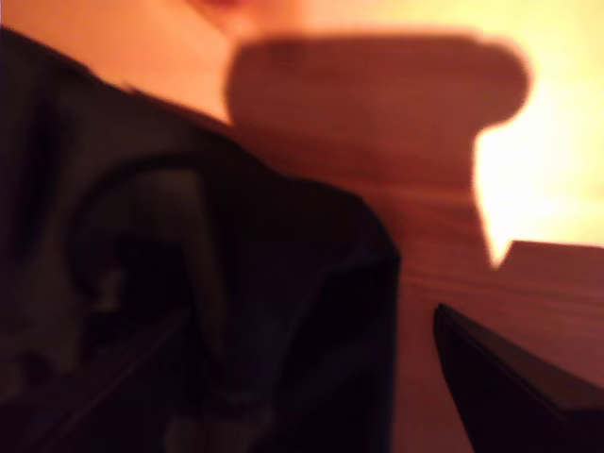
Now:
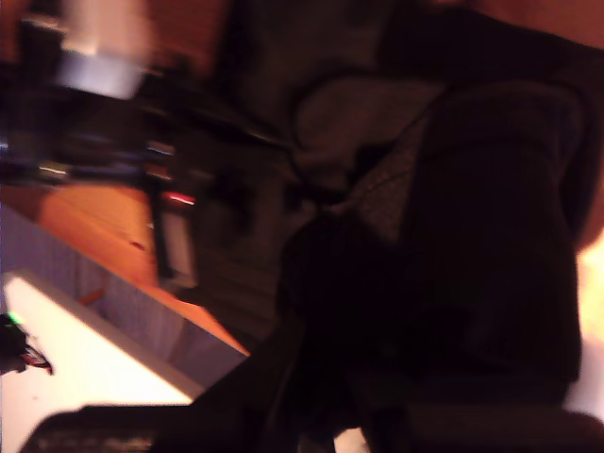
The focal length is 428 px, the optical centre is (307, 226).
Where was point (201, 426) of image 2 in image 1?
on the gripper
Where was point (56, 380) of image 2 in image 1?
out of view
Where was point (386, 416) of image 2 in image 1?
on the gripper
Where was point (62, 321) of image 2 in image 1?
out of view
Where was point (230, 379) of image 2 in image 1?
on the gripper
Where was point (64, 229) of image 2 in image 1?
out of view
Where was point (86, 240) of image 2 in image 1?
out of view
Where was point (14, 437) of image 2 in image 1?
out of view
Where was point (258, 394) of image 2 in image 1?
on the gripper
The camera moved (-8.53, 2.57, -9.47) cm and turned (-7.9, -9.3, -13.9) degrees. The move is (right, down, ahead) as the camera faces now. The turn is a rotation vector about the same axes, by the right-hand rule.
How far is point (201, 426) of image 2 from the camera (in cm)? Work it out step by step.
Match in image 1: it moves with the camera, so can't triangulate
Depth by eye ≈ 5.4 cm
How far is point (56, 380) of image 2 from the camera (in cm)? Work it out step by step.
Match in image 1: out of view, so can't triangulate
Depth by eye ≈ 51.2 cm
